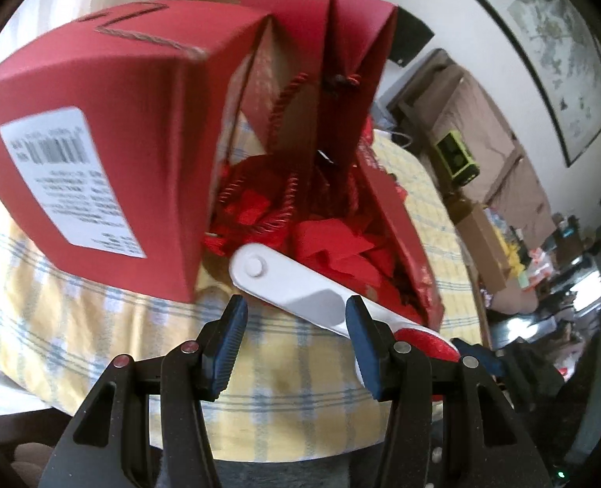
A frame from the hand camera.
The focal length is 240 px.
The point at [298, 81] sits 8.0 centimetres from the camera.
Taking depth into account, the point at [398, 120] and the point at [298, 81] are 99.2 centimetres apart.
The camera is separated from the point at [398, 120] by 86.1 centimetres.
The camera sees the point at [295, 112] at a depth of 9.4 centimetres.
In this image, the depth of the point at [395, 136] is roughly 81.2 centimetres.
